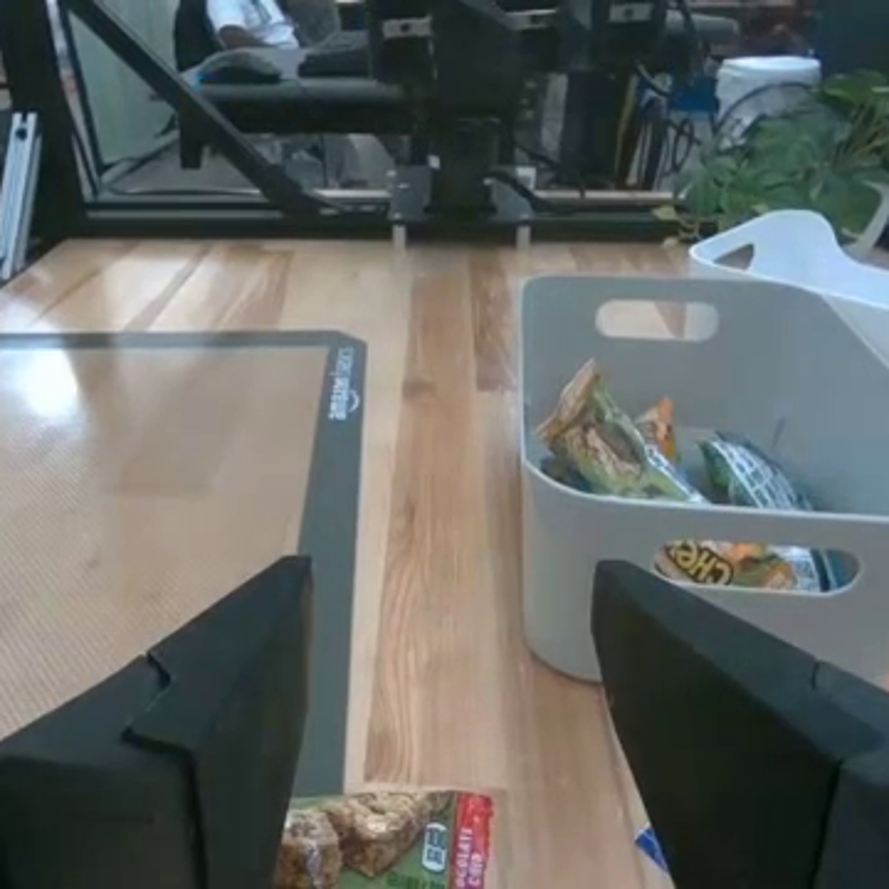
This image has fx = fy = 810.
In the wrist cam, what up/down offset separates the end effector's pointing axis from the tan-brown bar located at [391, 835] in cm?
Go 10.9 centimetres down.
